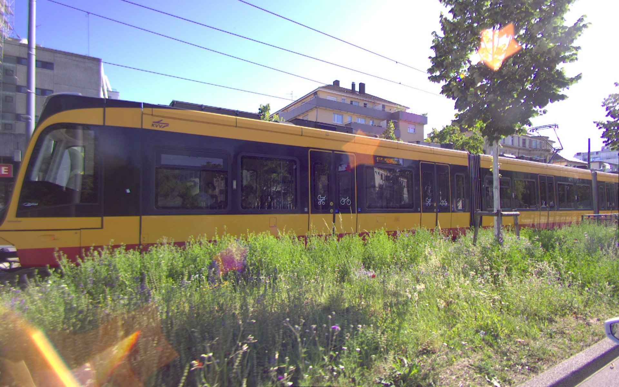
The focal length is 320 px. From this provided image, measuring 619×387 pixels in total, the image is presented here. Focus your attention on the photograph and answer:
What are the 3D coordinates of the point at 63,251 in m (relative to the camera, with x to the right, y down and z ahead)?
(-4.21, 0.91, 5.37)

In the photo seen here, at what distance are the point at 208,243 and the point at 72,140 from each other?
288cm

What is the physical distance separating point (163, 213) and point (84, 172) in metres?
1.47

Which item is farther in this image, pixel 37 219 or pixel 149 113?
pixel 149 113

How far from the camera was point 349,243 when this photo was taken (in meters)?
7.20

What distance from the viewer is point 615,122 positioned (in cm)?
1135

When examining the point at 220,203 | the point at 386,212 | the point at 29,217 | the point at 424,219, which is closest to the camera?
the point at 29,217

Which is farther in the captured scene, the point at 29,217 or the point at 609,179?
the point at 609,179

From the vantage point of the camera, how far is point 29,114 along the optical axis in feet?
17.1

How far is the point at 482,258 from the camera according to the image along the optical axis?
552 centimetres

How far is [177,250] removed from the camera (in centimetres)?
552

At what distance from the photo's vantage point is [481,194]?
40.8 ft

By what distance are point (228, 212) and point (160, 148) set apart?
1.80 meters

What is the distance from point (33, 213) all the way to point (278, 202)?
4401mm

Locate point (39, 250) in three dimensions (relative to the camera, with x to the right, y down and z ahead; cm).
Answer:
(-449, 87, 524)

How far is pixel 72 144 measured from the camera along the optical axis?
5.41m

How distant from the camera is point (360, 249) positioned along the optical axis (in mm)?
6965

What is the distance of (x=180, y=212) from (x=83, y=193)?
160cm

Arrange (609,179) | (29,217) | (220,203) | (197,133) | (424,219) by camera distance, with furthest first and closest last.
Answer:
(609,179)
(424,219)
(220,203)
(197,133)
(29,217)

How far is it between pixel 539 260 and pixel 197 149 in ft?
21.9

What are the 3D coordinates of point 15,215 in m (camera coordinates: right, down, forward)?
(-4.72, 0.31, 5.06)

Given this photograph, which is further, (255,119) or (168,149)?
(255,119)

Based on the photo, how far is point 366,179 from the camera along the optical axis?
11111 mm
